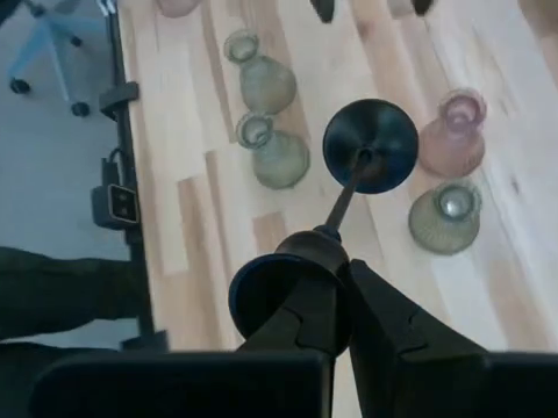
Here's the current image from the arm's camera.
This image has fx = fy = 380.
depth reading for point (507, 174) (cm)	37.0
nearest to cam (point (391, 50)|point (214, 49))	point (391, 50)
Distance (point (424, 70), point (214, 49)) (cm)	27.6
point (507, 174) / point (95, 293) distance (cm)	112.6
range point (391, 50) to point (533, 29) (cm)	15.3
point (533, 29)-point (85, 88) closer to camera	point (533, 29)
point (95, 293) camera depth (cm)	114.1
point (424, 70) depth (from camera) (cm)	41.9
